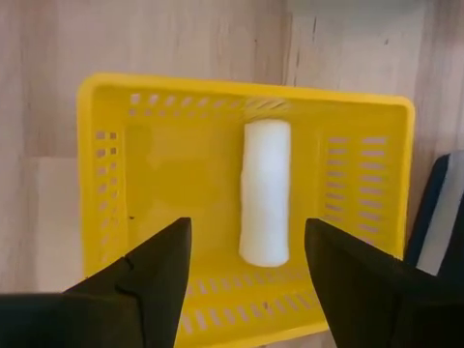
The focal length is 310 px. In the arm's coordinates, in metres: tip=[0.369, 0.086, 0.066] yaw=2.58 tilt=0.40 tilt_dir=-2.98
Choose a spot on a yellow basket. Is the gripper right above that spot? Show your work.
Yellow basket: pixel (101, 184)
Where the gripper would land: (204, 197)
Error right in the image ≈ -0.050 m
Error up in the image ≈ 0.014 m
Image right, in the arm's axes = (cos(yaw), sin(yaw)) = (cos(2.58), sin(2.58)) = (-0.846, 0.533)
Image up, in the arm's axes = (-sin(yaw), cos(yaw)) = (-0.533, -0.846)
Move = error right * image right + error up * image up = -0.050 * (-0.846, 0.533) + 0.014 * (-0.533, -0.846) = (0.035, -0.038) m
Goal = tip + move = (0.369, 0.086) + (0.035, -0.038) = (0.404, 0.048) m
Distance to move = sqrt(0.035^2 + (-0.038)^2) = 0.052 m
Lined up (within 0.02 m)? 0.052 >= 0.02, so no
